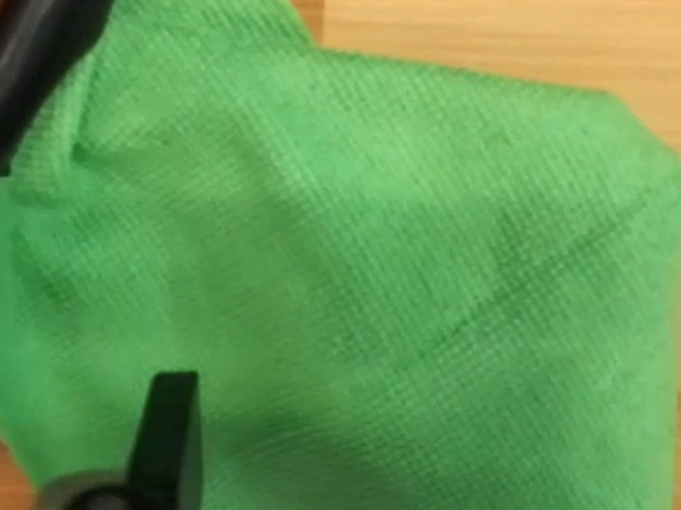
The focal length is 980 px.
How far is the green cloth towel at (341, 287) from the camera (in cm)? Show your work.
Real span ≈ 15.1 cm
Edges: (31, 128), (672, 458)
Span in the image = sqrt((672 - 31)^2 + (458 - 128)^2) = 721 px
Depth = focal length * real span / span in the image = 980 * 15.1 / 721 = 20.5 cm
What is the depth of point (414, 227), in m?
0.194
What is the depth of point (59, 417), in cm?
20.6
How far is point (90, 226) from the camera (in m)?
0.198
